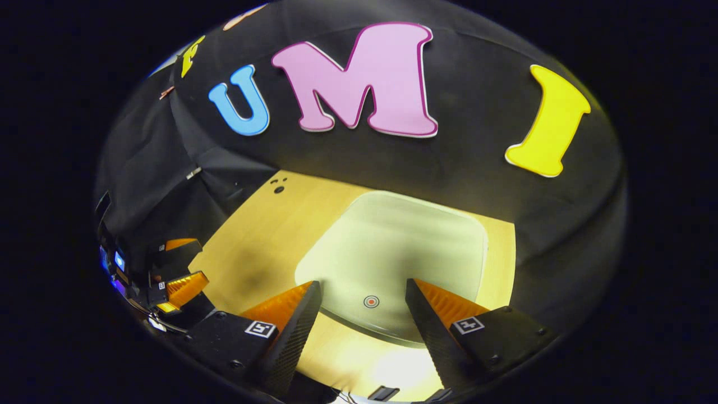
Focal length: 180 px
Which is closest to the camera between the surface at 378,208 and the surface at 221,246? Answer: surface at 378,208
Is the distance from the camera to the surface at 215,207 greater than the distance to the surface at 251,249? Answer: Yes.
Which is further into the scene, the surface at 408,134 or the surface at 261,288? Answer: surface at 261,288
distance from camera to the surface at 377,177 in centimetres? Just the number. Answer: 58.3
